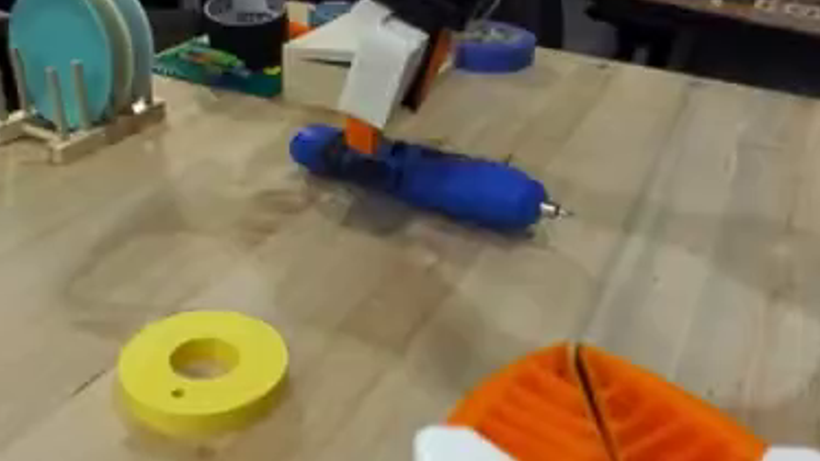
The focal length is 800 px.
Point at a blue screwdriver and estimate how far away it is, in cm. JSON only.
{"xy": [476, 189], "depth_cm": 56.6}
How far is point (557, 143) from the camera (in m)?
0.726
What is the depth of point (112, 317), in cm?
47.7
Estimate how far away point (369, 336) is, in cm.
47.4
